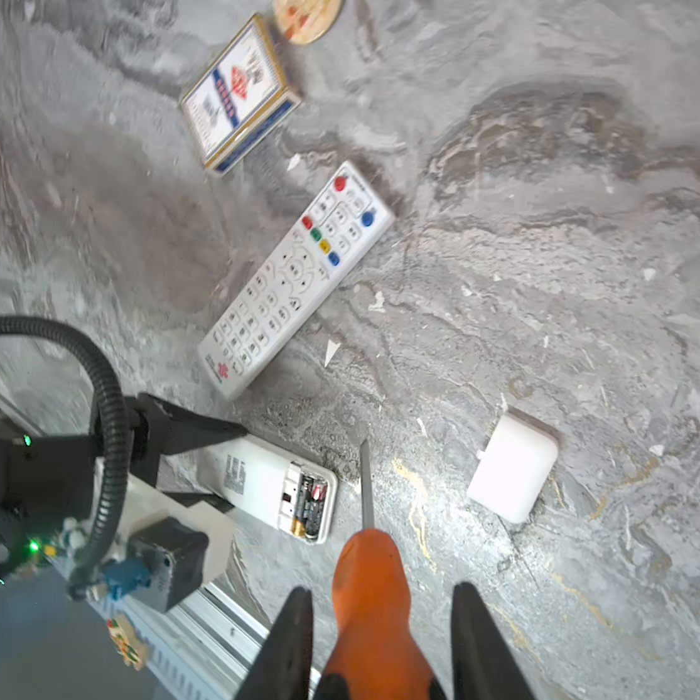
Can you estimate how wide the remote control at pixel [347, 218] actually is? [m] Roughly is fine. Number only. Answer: 0.05
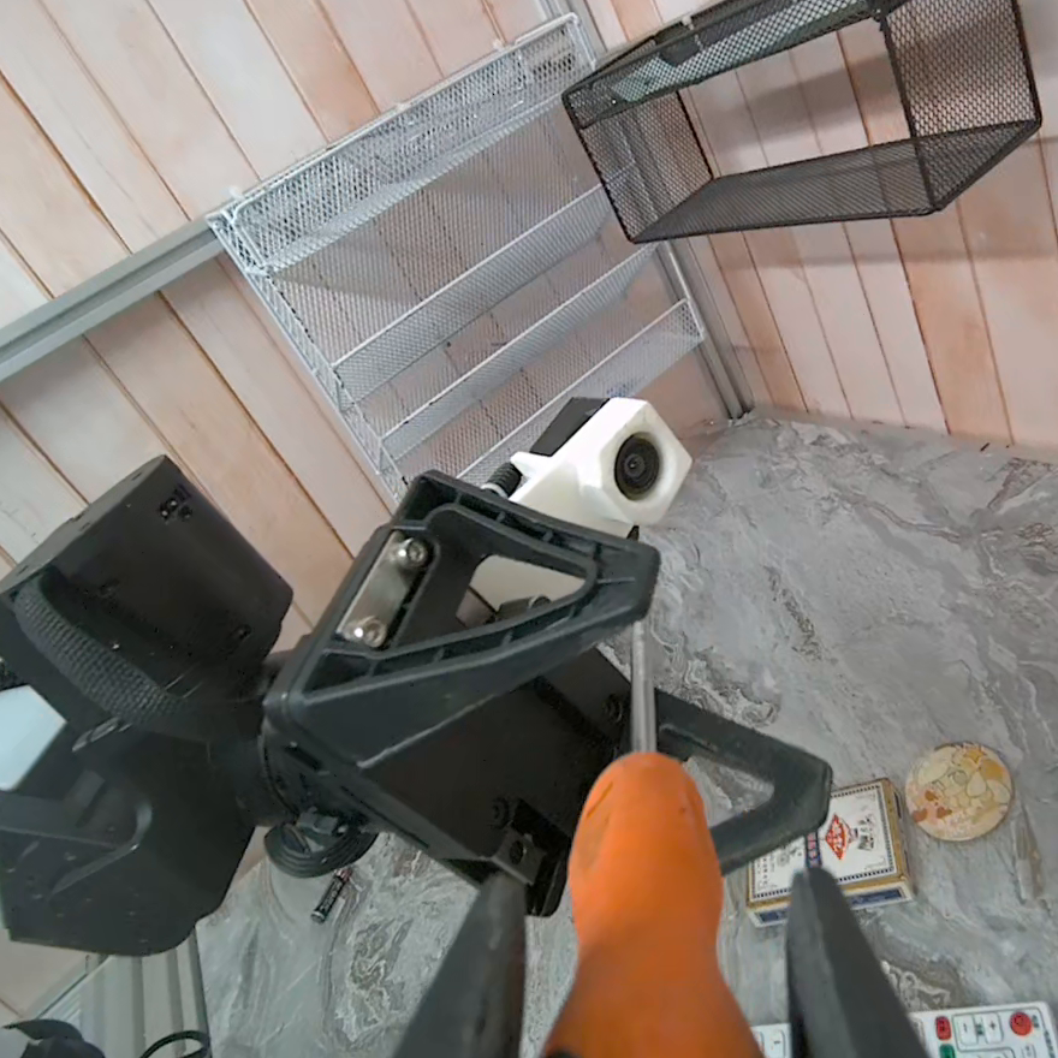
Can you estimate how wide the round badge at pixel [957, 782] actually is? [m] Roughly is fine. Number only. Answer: 0.06
